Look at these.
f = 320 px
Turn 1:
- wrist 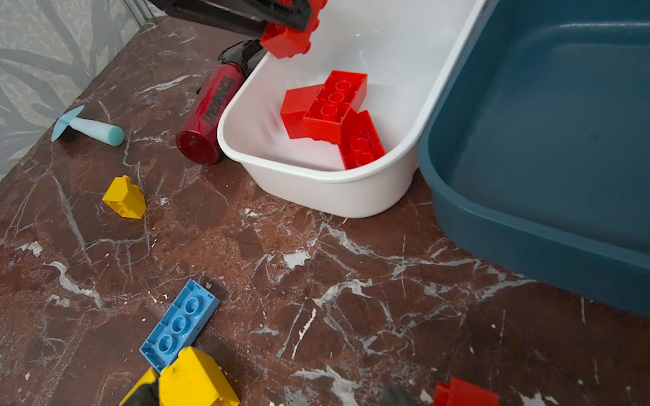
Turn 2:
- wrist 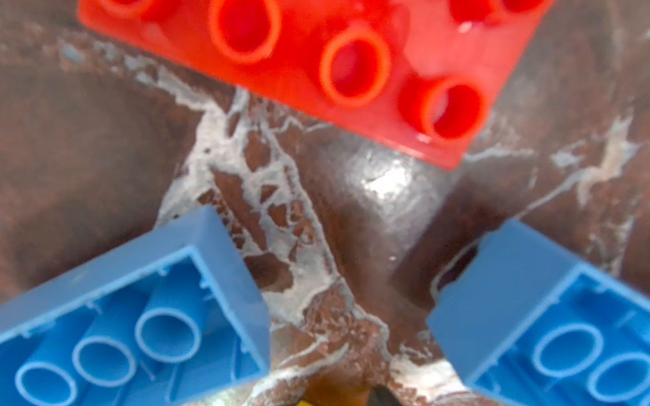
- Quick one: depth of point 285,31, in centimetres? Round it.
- Approximately 5 centimeters.
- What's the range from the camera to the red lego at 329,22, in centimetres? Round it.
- Approximately 5 centimeters.
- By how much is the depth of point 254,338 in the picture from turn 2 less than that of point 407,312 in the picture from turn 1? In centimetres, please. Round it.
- 16 centimeters.
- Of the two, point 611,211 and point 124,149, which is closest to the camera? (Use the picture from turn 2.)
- Point 124,149.
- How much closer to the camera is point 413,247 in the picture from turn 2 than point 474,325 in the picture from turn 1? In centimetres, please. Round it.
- 12 centimeters.
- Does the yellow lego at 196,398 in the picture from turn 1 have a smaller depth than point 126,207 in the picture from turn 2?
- Nope.
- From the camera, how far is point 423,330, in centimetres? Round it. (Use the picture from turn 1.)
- Approximately 21 centimeters.
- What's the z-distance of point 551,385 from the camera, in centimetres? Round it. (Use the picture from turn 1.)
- Approximately 19 centimeters.
